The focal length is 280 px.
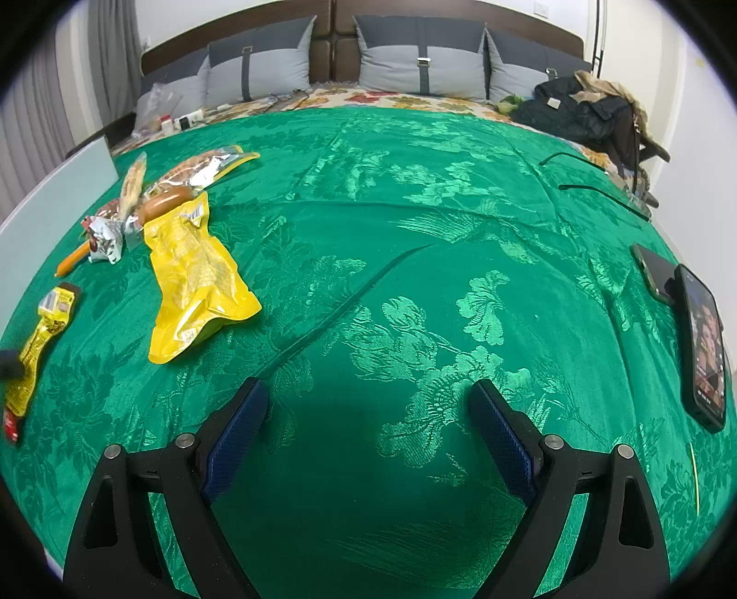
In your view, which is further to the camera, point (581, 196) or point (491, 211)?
point (581, 196)

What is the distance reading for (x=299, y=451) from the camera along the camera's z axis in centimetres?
10.0

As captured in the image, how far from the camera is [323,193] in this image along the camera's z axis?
218 mm

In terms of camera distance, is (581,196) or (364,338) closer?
(364,338)

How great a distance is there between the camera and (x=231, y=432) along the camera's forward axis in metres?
0.07

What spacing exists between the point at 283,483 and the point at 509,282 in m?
0.16

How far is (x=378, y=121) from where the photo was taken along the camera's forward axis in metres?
0.37

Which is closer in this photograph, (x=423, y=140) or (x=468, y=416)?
(x=468, y=416)

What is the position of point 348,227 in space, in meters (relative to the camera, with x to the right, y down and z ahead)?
(-0.011, -0.052, 0.187)

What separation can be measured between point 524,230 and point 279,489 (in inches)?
8.80

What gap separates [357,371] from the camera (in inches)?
4.81

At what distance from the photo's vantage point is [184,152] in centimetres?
35.4

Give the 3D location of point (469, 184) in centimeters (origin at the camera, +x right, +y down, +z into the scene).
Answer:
(9.5, -10.9, 23.0)

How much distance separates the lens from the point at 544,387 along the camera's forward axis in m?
0.11

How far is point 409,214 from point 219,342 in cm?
15.1

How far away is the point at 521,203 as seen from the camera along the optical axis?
0.21m

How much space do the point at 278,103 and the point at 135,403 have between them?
3.622 ft

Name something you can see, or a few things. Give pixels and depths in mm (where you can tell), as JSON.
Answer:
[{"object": "bigger yellow pouch", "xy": [198, 272], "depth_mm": 133}, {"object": "pale stick pack", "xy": [131, 184]}, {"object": "silver wrapper", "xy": [104, 237]}]
